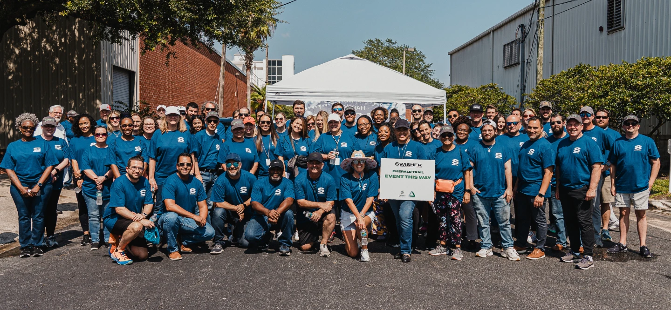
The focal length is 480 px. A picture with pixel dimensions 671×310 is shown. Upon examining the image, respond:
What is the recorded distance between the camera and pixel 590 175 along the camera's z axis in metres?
5.92

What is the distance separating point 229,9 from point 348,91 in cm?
366

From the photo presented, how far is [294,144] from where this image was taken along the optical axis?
7.51m

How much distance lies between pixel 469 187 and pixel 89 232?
533 centimetres

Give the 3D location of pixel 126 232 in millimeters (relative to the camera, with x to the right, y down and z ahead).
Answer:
(-2509, 924, 5762)

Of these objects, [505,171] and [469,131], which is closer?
[505,171]

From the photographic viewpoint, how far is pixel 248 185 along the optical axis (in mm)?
6664

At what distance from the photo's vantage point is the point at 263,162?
7383 mm

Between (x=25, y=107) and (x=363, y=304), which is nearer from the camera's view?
(x=363, y=304)

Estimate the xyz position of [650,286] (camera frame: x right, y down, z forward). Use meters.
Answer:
(3.31, 1.38, 5.05)

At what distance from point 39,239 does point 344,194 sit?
4.02m

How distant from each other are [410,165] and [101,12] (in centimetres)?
876

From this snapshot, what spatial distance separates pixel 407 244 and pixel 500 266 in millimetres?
1136

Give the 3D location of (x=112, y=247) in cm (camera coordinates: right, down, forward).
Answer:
(-274, 114, 591)

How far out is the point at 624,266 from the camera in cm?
580

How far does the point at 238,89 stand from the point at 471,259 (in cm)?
3702

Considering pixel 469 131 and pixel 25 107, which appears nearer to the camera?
pixel 469 131

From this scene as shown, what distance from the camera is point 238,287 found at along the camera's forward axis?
16.2 feet

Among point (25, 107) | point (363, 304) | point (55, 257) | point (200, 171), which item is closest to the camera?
point (363, 304)

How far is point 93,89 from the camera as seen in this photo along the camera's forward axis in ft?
53.2

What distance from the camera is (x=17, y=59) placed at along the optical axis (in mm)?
13719

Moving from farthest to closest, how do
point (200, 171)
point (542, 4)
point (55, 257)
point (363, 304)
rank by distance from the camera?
point (542, 4)
point (200, 171)
point (55, 257)
point (363, 304)

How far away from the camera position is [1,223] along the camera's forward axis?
26.1 feet
